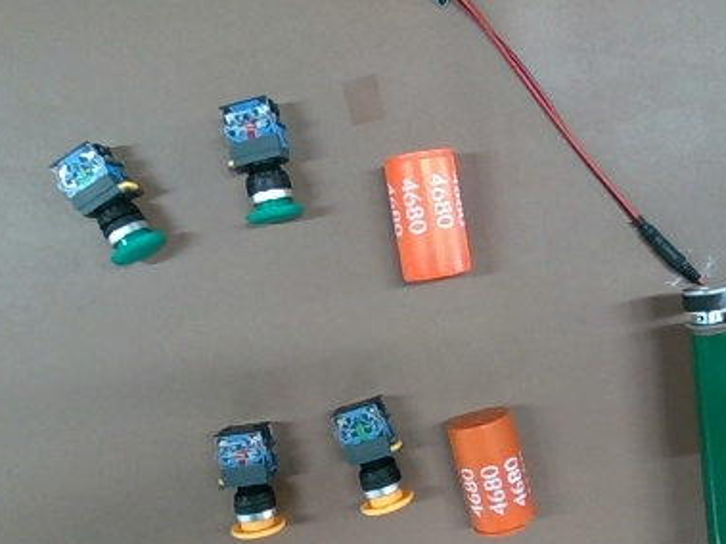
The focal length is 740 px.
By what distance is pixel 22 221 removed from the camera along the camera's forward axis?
0.557 metres

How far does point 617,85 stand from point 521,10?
80 mm

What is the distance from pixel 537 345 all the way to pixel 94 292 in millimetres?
319

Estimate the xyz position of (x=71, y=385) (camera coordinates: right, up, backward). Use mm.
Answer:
(-213, -85, -562)

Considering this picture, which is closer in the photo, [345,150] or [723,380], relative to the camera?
[723,380]

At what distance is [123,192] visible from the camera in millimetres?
521

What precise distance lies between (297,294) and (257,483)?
0.137 metres

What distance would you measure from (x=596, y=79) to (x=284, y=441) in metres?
0.335

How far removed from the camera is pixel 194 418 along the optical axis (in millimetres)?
552

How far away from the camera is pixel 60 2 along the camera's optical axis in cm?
54.1

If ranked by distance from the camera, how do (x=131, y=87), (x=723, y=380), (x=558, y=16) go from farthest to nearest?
1. (x=131, y=87)
2. (x=558, y=16)
3. (x=723, y=380)

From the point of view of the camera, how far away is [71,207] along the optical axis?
55.2 centimetres

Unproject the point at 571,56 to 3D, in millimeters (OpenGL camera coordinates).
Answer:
(139, 142, -495)

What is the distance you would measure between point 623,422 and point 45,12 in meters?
0.489

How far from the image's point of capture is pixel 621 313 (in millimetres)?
503

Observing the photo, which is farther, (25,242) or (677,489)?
(25,242)

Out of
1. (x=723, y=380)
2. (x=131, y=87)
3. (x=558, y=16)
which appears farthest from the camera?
(x=131, y=87)

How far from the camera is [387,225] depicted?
0.523m

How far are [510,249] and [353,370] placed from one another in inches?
5.54

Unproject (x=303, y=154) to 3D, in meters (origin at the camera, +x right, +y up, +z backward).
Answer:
(-0.039, 0.080, -0.528)

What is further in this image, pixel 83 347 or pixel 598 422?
pixel 83 347

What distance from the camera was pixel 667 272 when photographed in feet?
1.627

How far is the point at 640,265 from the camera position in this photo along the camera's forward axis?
498 mm
